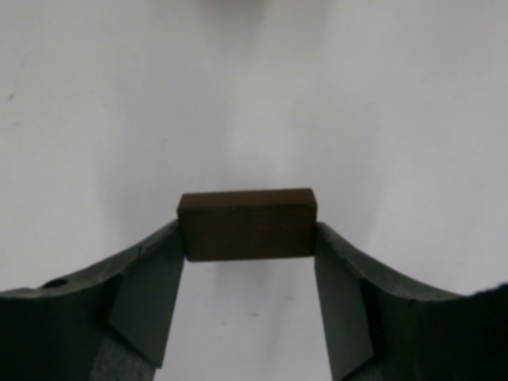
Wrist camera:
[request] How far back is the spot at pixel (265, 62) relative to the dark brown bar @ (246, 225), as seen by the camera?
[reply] 0.053 meters
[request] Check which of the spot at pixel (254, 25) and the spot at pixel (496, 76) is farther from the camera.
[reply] the spot at pixel (496, 76)
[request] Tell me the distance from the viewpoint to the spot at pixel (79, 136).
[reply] 0.196 meters
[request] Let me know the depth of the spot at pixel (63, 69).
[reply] 0.178 meters
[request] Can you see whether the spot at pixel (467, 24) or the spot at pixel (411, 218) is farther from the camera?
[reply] the spot at pixel (411, 218)
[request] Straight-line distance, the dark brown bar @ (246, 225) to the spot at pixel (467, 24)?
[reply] 0.185 meters
